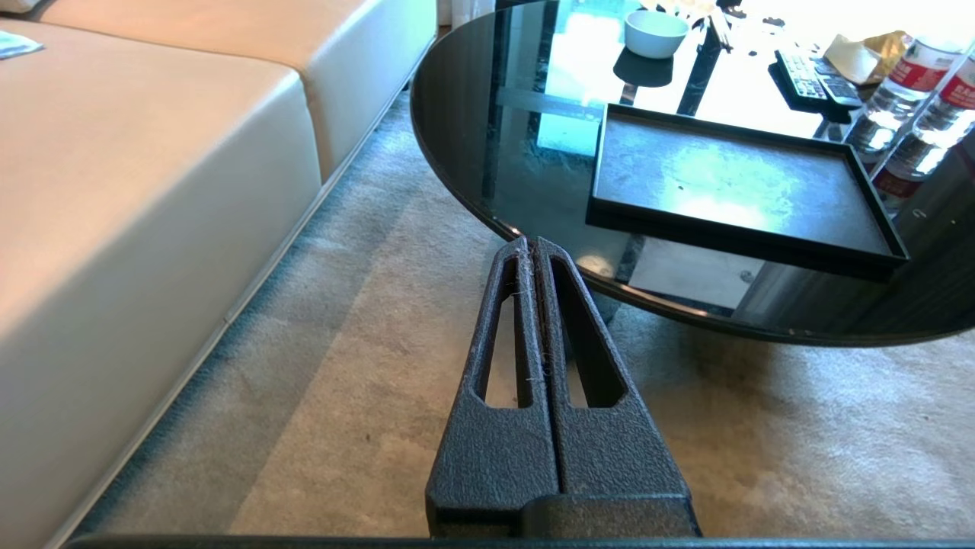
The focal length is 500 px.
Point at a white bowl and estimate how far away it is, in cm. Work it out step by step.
Pixel: (655, 33)
Edge pixels: (625, 27), (681, 41)
Span in the image = √((681 − 625)² + (41 − 27)²) = 58 px
Real span ≈ 10.4 cm
Depth = focal length × real span ÷ span in the image = 500 × 10.4 ÷ 58 = 89.7 cm
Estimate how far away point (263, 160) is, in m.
0.80
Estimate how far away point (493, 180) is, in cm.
62.2
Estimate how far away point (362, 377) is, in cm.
91.9
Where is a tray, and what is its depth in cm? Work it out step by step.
Pixel: (743, 191)
Edge pixels: (596, 165), (885, 216)
Span in the image = √((885 − 596)² + (216 − 165)²) = 293 px
Real span ≈ 35.3 cm
Depth = focal length × real span ÷ span in the image = 500 × 35.3 ÷ 293 = 60.2 cm
